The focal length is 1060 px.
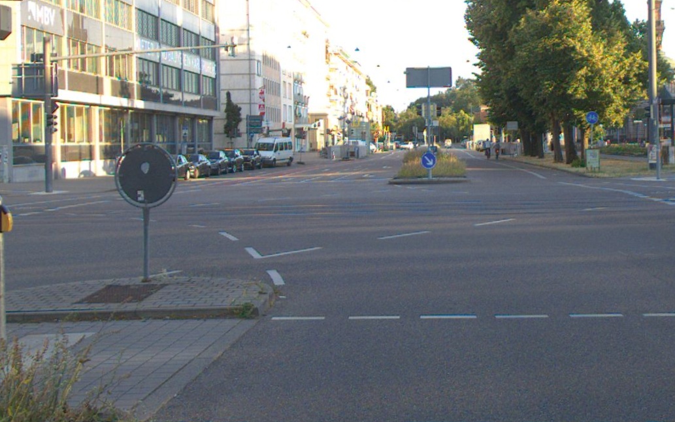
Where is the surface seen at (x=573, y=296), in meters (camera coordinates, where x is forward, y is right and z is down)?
(10.94, 2.47, 0.86)

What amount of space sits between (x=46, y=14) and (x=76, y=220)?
37.0 m

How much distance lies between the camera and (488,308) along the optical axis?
10.2 metres

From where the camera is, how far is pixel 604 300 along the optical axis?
10610 mm

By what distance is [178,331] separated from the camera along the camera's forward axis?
9.29m

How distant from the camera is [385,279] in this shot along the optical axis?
12.5m

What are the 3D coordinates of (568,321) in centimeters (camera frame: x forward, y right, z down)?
(945, 208, 96)

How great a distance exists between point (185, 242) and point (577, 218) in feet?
24.7

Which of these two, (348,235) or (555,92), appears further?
(555,92)

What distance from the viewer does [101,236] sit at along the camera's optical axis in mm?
19395

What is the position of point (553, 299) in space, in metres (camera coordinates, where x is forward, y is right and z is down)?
(10.75, 2.21, 0.87)

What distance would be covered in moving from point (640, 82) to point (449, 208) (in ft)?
127

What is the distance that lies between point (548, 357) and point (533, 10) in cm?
5459

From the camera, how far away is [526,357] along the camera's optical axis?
25.9 ft

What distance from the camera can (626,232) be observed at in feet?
57.6

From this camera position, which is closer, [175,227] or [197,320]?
[197,320]

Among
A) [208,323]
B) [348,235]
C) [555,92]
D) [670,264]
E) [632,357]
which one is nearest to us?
[632,357]

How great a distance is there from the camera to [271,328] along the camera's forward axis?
944 cm

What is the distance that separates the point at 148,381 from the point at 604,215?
15.0 meters

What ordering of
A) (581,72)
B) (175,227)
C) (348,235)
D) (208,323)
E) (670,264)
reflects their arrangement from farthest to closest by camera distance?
(581,72) → (175,227) → (348,235) → (670,264) → (208,323)

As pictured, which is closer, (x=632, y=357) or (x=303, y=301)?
(x=632, y=357)

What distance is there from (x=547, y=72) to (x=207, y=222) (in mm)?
39829

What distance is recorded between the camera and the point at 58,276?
14032 millimetres
